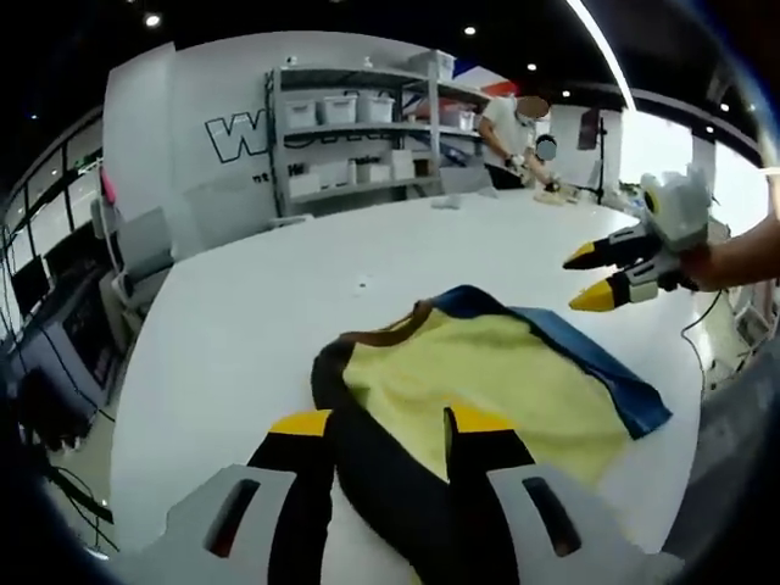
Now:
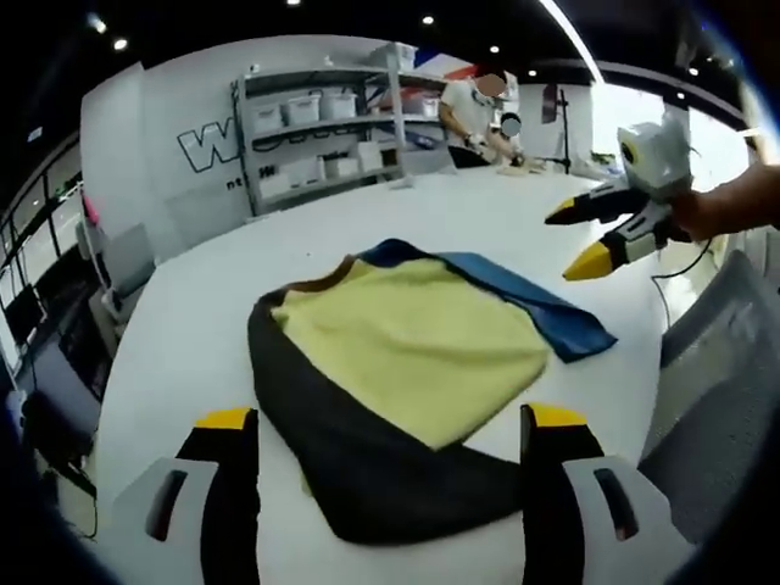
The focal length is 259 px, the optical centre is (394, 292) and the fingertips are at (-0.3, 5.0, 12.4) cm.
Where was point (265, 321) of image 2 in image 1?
[333, 382]
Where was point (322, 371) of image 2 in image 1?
[409, 451]
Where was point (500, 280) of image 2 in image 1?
[579, 347]
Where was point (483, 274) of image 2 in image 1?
[563, 339]
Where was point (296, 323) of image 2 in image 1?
[371, 387]
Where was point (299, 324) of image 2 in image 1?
[374, 389]
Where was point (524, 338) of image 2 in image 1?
[605, 417]
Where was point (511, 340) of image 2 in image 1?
[597, 422]
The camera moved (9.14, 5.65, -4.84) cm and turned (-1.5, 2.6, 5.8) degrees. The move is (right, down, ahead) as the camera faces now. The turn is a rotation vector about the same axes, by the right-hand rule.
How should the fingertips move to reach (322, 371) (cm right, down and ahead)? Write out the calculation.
Match in image 1: (409, 451)
Lens distortion: too large to triangulate
Depth ≈ 22.4 cm
Right of the camera ≈ -6.6 cm
Down from the camera ≈ 7.2 cm
From the fingertips = (right, down, depth) - fingertips = (-6.6, 7.2, 22.4) - (-0.3, 5.0, 12.4) = (-6.3, 2.2, 10.0) cm
Is that point where the fingertips would close? no
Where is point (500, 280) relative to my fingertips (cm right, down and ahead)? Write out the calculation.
Match in image 1: (579, 347)
Lens distortion: too large to triangulate
Depth ≈ 33.1 cm
Right of the camera ≈ 14.3 cm
Down from the camera ≈ -1.5 cm
From the fingertips = (right, down, depth) - fingertips = (14.3, -1.5, 33.1) - (-0.3, 5.0, 12.4) = (14.6, -6.5, 20.7) cm
Is that point where the fingertips would close? no
